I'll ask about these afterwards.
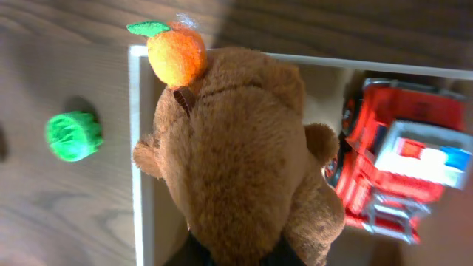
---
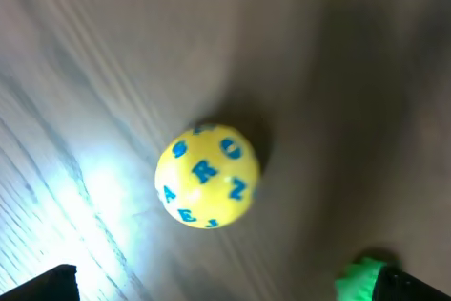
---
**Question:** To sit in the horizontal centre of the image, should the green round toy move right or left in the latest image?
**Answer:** Left.

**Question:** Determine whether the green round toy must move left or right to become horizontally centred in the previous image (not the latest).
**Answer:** Right.

